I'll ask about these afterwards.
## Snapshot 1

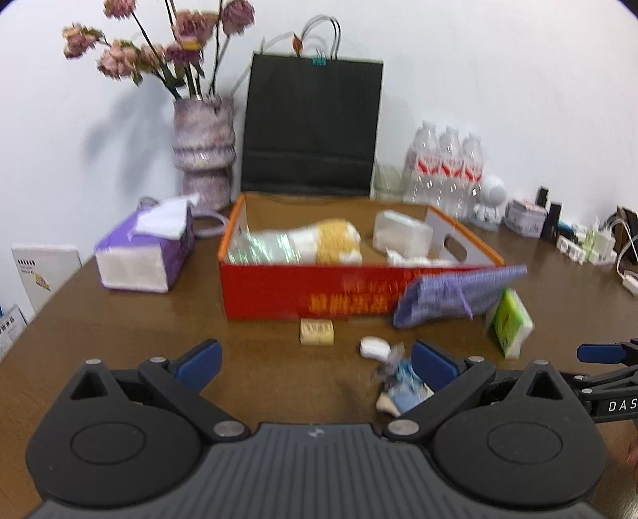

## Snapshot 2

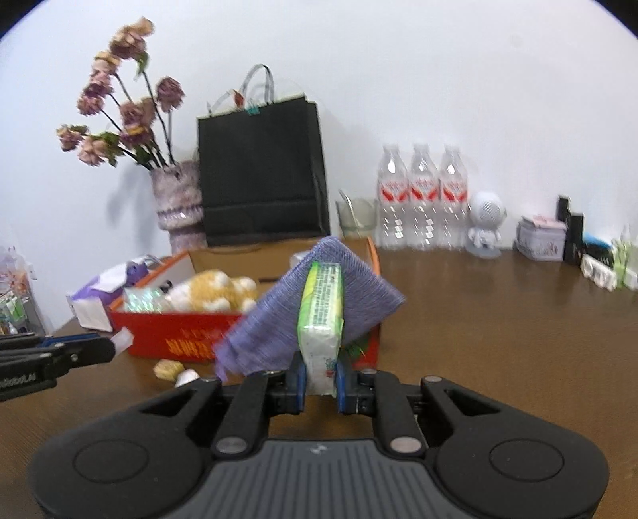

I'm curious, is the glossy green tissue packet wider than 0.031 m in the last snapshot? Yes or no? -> no
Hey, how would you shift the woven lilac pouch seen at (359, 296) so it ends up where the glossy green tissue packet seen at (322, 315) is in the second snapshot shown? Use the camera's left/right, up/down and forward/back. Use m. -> left: 0.022 m, then down: 0.007 m, then back: 0.047 m
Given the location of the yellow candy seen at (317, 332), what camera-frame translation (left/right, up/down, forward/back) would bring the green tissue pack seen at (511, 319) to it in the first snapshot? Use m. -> left: 0.209 m, then down: 0.005 m, then forward: 0.010 m
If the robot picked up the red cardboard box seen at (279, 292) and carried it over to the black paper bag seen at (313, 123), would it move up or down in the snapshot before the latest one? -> up
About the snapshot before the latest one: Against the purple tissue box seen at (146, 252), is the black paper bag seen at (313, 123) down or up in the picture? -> up
